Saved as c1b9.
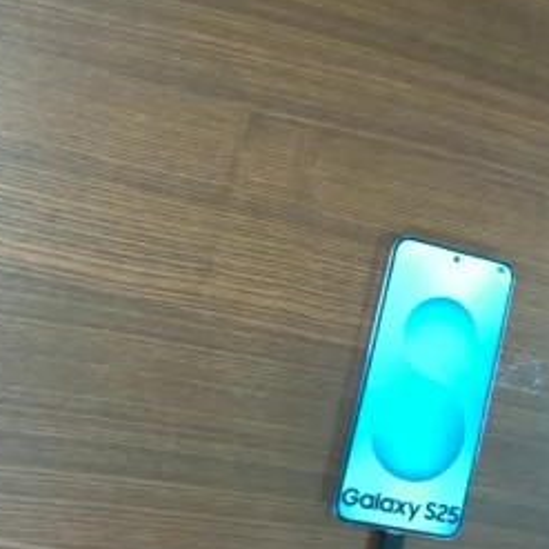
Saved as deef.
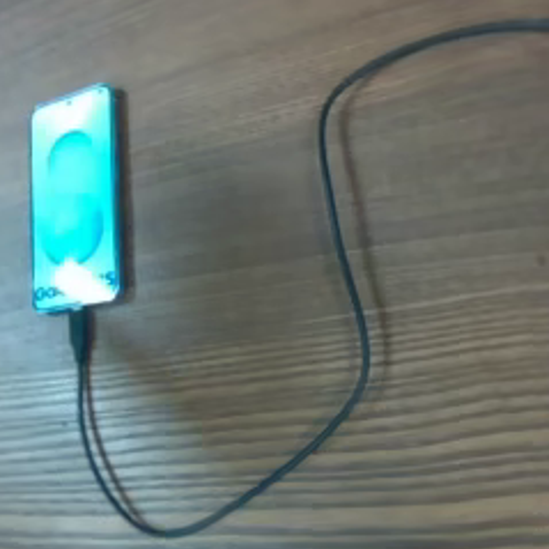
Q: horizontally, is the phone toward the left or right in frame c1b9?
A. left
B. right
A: B.
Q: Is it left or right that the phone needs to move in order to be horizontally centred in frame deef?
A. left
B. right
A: B.
